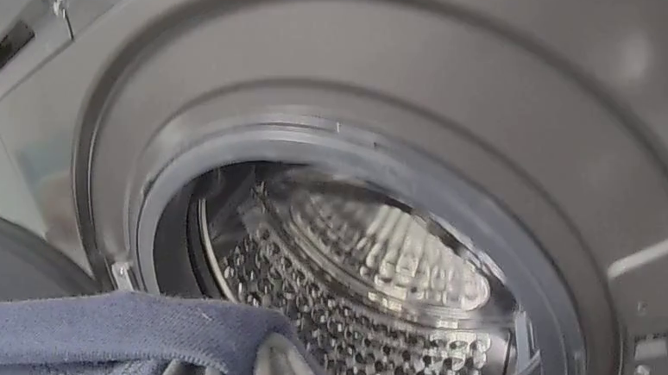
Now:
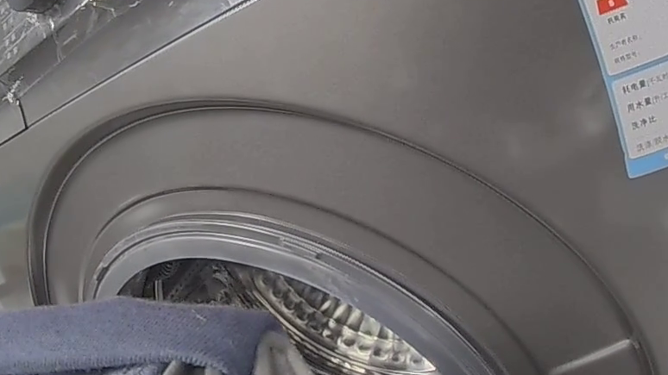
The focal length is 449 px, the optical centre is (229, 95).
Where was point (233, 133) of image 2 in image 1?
[287, 19]
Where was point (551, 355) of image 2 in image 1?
[610, 249]
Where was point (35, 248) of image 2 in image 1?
[80, 166]
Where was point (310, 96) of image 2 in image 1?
out of view
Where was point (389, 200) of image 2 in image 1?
[448, 79]
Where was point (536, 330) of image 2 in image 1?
[596, 220]
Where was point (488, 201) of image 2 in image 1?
[549, 75]
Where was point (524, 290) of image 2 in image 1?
[585, 174]
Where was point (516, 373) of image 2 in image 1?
[574, 270]
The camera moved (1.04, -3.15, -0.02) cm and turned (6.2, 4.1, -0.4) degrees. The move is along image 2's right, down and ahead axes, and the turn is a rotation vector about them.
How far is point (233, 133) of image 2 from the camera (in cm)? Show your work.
Match in image 1: (287, 19)
Lens distortion: small
With the camera's turn undone = (287, 19) rotated by (-6.2, -4.1, 0.4) degrees = (254, 69)
Parallax in y = 69 - 133 = -64 px
Pixels from centre = 69 - 95 = -26 px
Depth = (focal length * move down - pixels from centre * move ahead) / parallax = (449 * (-3.15) - (-26) * (-0.02)) / (-64) = (-1414.35 - 0.52) / (-64) = -1414.87 / (-64) = 22.1 cm
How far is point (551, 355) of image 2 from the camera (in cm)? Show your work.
Match in image 1: (610, 249)
Lens distortion: too large to triangulate
Estimated depth ~ 15.4 cm
